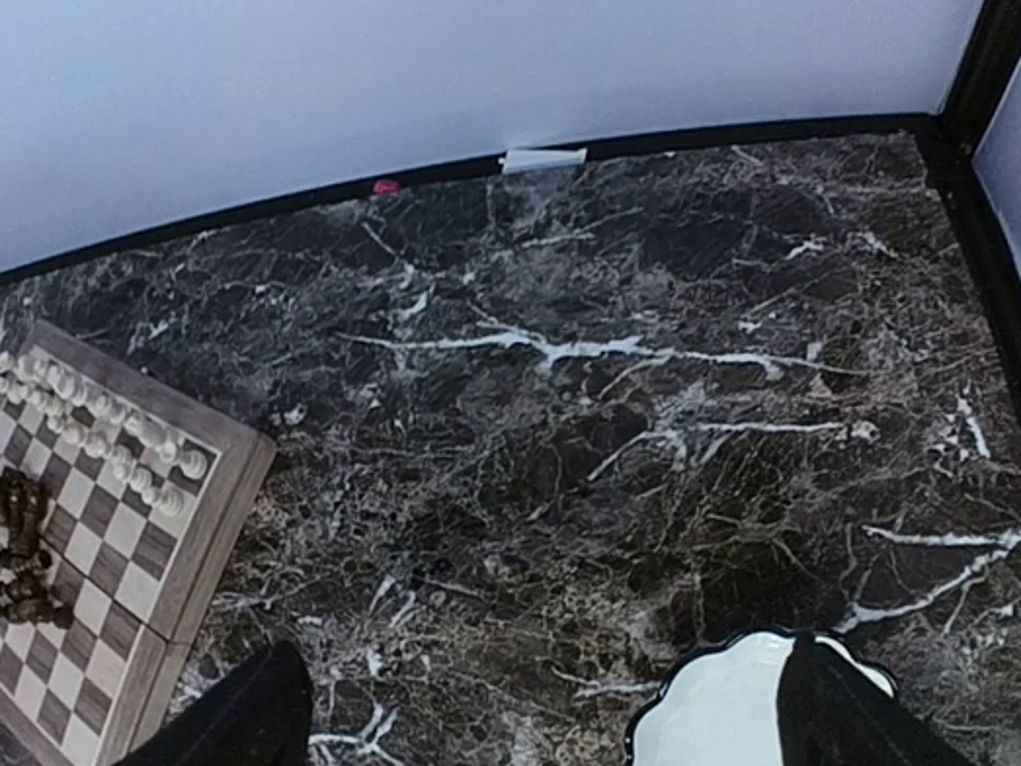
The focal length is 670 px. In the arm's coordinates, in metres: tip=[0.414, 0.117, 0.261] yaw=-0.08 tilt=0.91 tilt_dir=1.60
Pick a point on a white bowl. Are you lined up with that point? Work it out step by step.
White bowl: at (701, 745)
Going straight down, the gripper lands at: (619, 664)
Error right in the image ≈ 0.038 m
Error up in the image ≈ -0.041 m
Image right, in the arm's axes = (cos(yaw), sin(yaw)) = (cos(-0.08), sin(-0.08)) = (0.997, -0.080)
Image up, in the arm's axes = (-sin(yaw), cos(yaw)) = (0.080, 0.997)
Move = error right × image right + error up × image up = 0.038 × (0.997, -0.080) + (-0.041) × (0.080, 0.997) = (0.035, -0.044) m
Goal = tip + move = (0.414, 0.117) + (0.035, -0.044) = (0.449, 0.073) m
Length of the move = √(0.035² + (-0.044)²) = 0.056 m
Lined up (within 0.02 m)? 0.056 ≥ 0.02, so no
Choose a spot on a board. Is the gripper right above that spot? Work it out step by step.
Board: at (81, 692)
Going straight down, the gripper lands at: (619, 664)
Error right in the image ≈ -0.339 m
Error up in the image ≈ -0.050 m
Image right, in the arm's axes = (cos(yaw), sin(yaw)) = (cos(-0.08), sin(-0.08)) = (0.997, -0.080)
Image up, in the arm's axes = (-sin(yaw), cos(yaw)) = (0.080, 0.997)
Move = error right × image right + error up × image up = -0.339 × (0.997, -0.080) + (-0.050) × (0.080, 0.997) = (-0.342, -0.023) m
Goal = tip + move = (0.414, 0.117) + (-0.342, -0.023) = (0.072, 0.094) m
Length of the move = √((-0.342)² + (-0.023)²) = 0.343 m
Lined up (within 0.02 m)? 0.343 ≥ 0.02, so no
